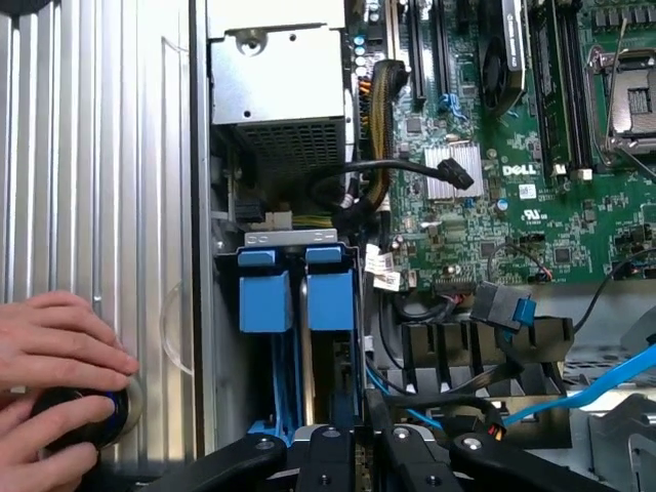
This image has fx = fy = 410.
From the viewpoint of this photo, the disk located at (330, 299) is 7.5 inches away.
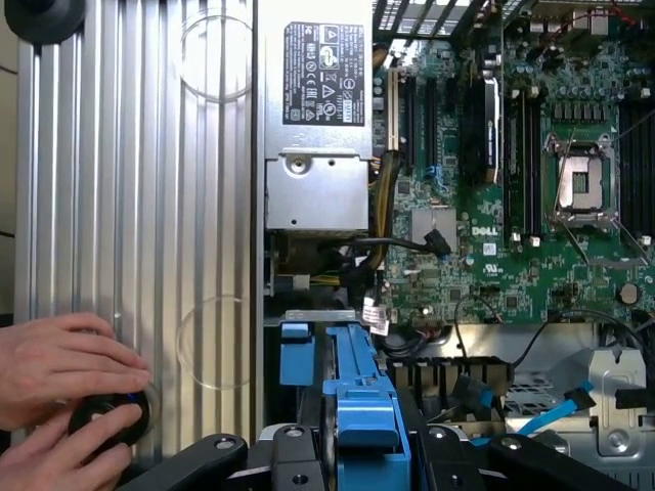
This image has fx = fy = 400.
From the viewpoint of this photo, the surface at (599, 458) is 12.9 inches away.
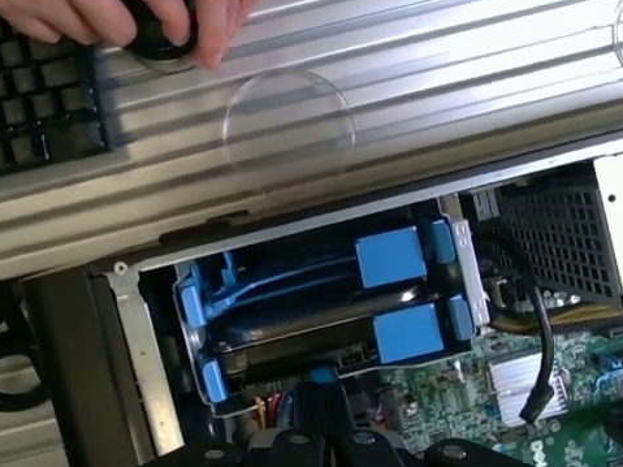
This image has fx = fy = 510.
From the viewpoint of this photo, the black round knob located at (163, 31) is 12.1 inches away.
